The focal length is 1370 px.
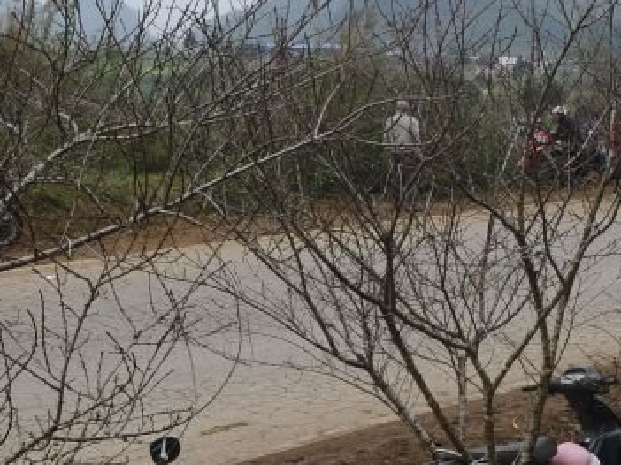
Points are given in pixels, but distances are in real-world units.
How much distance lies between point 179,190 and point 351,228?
0.90 metres

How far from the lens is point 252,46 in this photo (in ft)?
17.9

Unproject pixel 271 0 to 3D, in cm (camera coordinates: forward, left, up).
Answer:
(552, 15, 92)

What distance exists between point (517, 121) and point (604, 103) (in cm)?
52

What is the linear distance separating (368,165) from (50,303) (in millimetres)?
6214

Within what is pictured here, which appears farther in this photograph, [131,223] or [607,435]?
[607,435]

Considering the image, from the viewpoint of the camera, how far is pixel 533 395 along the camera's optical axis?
7686mm

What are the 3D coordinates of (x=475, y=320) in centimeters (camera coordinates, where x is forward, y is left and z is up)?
(587, -71, -38)

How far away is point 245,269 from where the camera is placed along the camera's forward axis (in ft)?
45.2

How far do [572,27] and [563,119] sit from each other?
0.57m

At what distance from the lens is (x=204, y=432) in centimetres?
790

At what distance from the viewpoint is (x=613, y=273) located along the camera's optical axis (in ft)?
42.1

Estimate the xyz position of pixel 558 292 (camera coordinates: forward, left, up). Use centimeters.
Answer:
(604, -111, -27)

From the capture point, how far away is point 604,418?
6.32m

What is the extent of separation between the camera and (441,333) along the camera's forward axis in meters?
5.83

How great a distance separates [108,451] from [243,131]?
2.49m

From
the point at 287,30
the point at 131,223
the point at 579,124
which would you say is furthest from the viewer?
the point at 579,124

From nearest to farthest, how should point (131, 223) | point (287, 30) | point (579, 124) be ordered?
point (131, 223), point (287, 30), point (579, 124)

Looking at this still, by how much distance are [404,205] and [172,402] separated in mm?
3360

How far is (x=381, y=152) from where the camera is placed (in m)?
6.22

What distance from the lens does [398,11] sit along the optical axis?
595cm

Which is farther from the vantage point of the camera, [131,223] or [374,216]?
[374,216]
